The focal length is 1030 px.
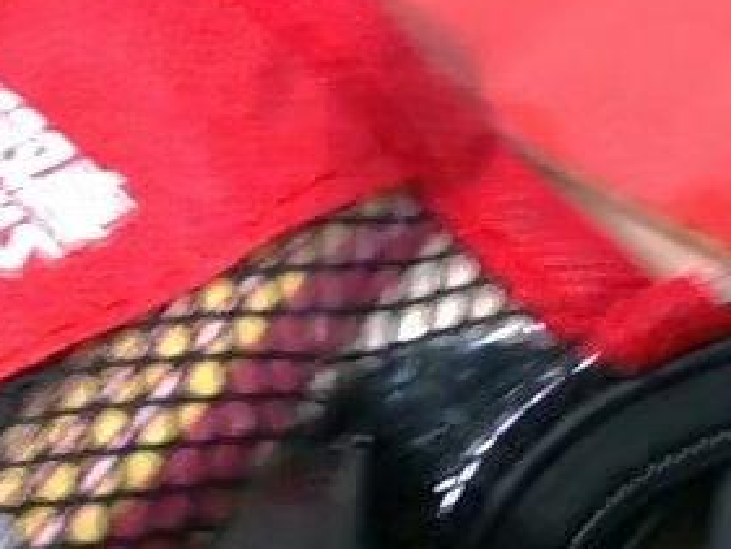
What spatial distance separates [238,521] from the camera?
81mm

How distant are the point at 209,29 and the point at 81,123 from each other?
1.9cm

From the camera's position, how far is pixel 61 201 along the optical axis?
0.367ft

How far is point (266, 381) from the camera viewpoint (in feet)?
0.32

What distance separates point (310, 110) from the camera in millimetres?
106

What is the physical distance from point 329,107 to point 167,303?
0.03 metres

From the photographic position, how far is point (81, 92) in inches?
4.84

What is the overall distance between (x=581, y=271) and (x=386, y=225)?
0.77 inches

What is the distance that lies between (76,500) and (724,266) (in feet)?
0.22

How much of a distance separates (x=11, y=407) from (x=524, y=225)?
52 millimetres

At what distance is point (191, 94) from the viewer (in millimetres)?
116

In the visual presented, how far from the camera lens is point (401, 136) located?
10.5cm

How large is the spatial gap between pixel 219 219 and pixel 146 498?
28mm

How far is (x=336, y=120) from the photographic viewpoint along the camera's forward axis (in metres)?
0.10

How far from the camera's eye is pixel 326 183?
10.2 centimetres

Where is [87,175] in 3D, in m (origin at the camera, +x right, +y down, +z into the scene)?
(-0.030, -0.010, 0.113)

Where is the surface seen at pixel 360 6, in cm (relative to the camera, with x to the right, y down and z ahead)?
(0.0, -3.0, 11.9)

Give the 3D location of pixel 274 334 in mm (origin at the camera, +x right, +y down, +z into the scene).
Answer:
(-9, 6, 98)
